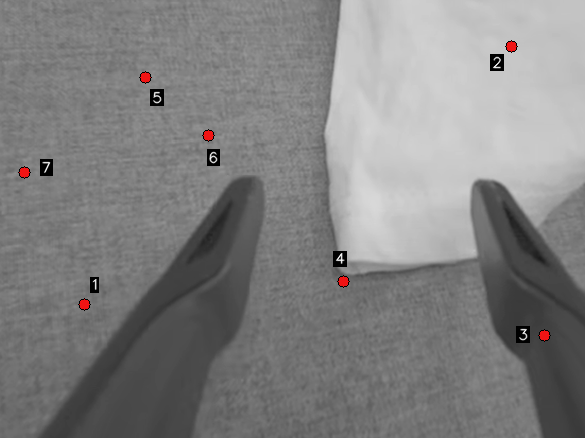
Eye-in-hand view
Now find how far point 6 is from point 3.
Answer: 0.093 m
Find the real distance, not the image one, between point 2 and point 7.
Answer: 0.125 m
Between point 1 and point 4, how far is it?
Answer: 0.058 m
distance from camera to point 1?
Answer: 0.118 m
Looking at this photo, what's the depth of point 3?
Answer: 0.072 m
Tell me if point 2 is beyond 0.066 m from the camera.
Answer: yes
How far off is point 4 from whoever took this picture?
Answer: 0.129 m
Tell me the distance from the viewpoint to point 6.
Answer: 0.135 m
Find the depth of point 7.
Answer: 0.125 m
